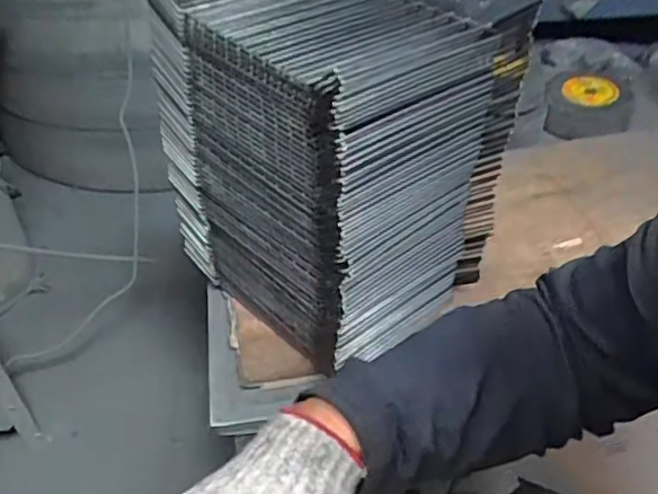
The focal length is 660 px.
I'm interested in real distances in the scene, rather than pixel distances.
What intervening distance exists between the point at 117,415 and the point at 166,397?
0.09 metres

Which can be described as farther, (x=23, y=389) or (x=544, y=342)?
(x=23, y=389)

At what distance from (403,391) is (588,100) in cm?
90.7

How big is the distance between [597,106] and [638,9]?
1.48 meters

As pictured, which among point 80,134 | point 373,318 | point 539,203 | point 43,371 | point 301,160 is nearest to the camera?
point 301,160

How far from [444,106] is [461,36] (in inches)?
2.46

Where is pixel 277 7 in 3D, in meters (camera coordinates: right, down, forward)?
(-0.047, -0.222, 0.608)

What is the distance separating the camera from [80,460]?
3.945 ft

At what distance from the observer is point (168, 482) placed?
1.25 metres

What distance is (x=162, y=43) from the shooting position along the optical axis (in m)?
0.62

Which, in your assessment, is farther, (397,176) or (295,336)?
(295,336)

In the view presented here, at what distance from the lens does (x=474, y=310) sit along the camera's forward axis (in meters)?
0.47

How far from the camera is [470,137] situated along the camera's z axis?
0.62m

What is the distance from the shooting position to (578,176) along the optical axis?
1.01 meters

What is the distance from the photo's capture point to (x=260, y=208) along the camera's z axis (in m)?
0.64

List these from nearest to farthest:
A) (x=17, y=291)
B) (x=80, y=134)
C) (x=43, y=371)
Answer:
(x=43, y=371) → (x=17, y=291) → (x=80, y=134)

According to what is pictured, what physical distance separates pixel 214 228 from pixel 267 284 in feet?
0.31

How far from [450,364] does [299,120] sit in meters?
0.23

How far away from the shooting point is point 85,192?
1784mm

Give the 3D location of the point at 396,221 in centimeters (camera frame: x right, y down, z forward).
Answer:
(6.3, -2.4, 61.6)

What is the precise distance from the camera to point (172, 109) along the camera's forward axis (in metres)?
0.66

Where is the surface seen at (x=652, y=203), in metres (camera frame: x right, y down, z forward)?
(0.474, -0.064, 0.963)

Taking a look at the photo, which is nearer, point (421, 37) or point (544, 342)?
point (544, 342)
